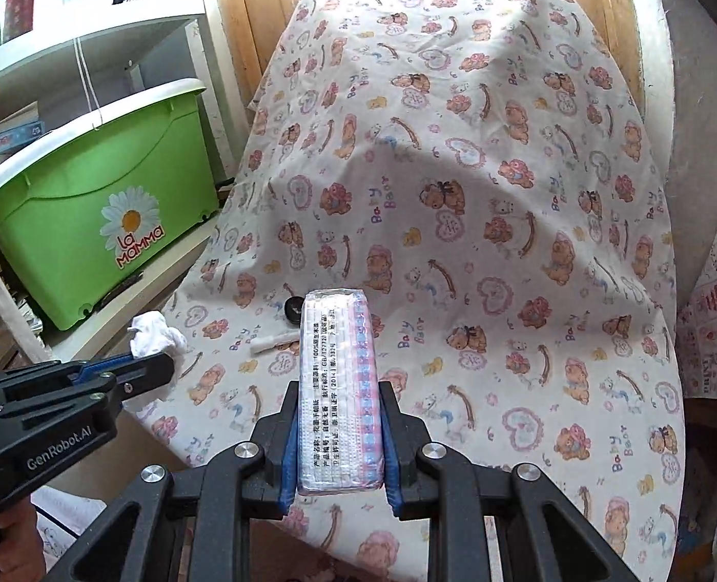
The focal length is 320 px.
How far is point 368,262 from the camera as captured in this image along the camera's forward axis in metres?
0.29

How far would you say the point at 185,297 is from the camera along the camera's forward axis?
36.1 cm

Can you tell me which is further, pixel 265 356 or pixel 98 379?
pixel 265 356

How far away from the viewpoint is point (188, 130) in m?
0.44

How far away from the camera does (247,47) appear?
1.690 feet

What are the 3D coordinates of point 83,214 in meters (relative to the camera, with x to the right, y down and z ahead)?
(-0.383, -0.116, 0.307)

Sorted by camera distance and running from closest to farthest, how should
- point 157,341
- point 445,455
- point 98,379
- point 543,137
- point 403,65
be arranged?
point 445,455 < point 98,379 < point 157,341 < point 543,137 < point 403,65

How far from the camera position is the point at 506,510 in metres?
0.06

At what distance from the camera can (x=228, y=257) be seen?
0.39m

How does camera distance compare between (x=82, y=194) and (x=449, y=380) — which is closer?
(x=449, y=380)

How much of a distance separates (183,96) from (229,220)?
0.25 m

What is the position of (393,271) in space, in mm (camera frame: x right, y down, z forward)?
(32, -18, 288)

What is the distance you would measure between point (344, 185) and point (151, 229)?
363 mm

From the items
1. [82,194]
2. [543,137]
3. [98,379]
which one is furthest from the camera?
[82,194]

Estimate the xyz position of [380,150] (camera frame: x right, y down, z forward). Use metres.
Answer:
(0.019, -0.116, 0.241)

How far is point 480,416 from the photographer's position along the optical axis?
204mm

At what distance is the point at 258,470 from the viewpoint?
68 mm

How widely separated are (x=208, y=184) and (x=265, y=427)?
0.56 m

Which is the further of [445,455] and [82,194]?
[82,194]

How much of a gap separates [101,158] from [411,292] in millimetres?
454

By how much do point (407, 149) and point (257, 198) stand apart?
23.0cm

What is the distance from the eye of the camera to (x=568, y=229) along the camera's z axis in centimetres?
22.1

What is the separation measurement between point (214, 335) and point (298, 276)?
0.11 metres
